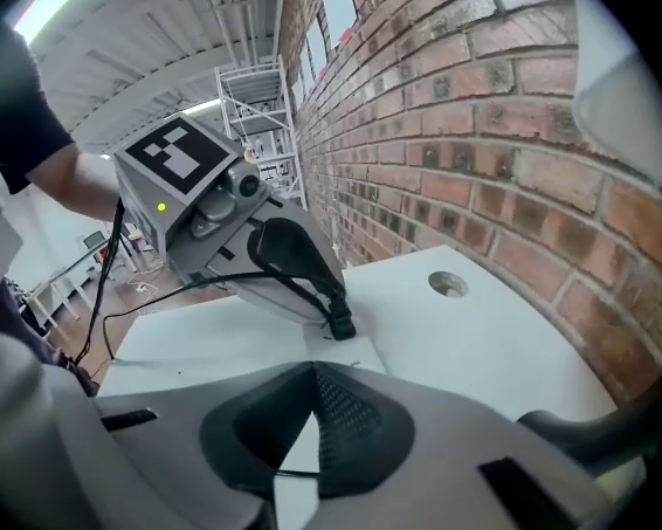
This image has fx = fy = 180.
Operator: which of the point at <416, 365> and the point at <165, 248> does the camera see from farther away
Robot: the point at <416, 365>
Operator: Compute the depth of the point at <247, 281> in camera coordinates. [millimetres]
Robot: 111 millimetres
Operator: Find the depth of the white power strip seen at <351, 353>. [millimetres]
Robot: 130 millimetres
